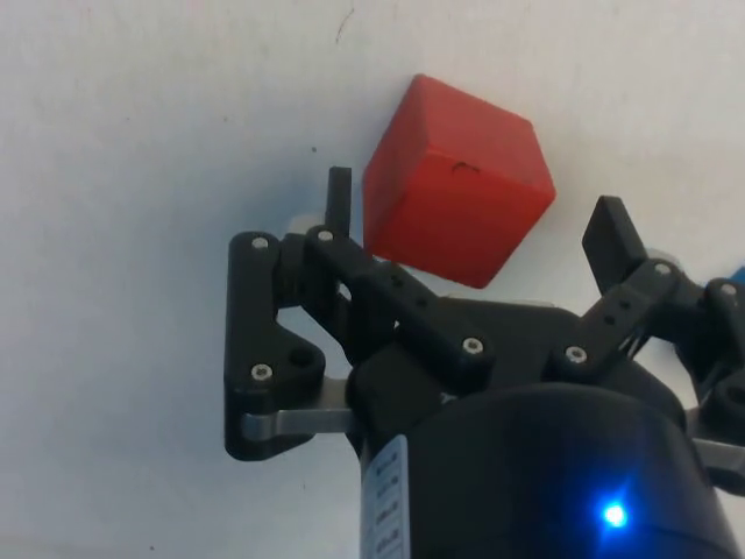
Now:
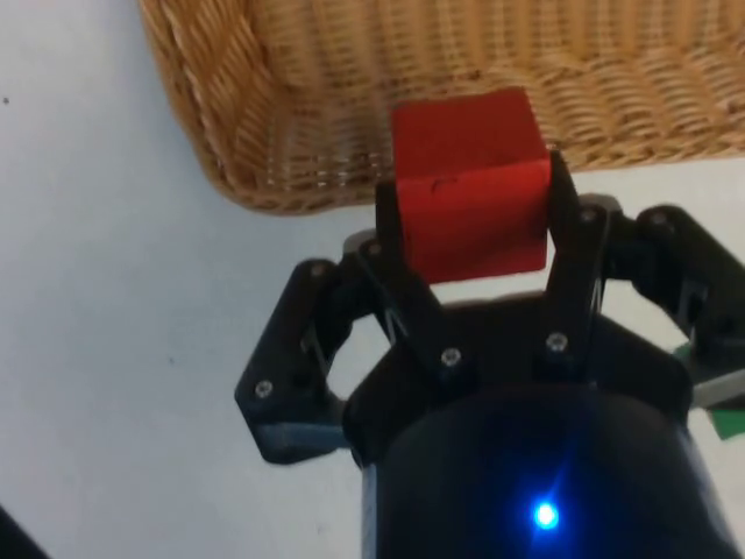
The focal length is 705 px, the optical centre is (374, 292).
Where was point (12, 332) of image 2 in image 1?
out of view
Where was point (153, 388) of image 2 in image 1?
out of view
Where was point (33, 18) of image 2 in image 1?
out of view
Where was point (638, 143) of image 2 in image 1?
out of view
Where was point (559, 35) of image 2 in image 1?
out of view
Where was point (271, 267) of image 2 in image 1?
out of view
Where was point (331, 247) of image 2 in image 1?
out of view
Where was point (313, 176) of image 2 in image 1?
out of view
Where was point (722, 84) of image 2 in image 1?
out of view
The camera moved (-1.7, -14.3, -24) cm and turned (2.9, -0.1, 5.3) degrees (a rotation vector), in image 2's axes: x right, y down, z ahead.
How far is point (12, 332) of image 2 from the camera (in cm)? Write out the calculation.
In image 1: out of view, so can't triangulate
Depth by eye ≈ 43.2 cm
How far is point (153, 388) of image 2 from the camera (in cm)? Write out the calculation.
In image 1: out of view, so can't triangulate
Depth by eye ≈ 47.3 cm
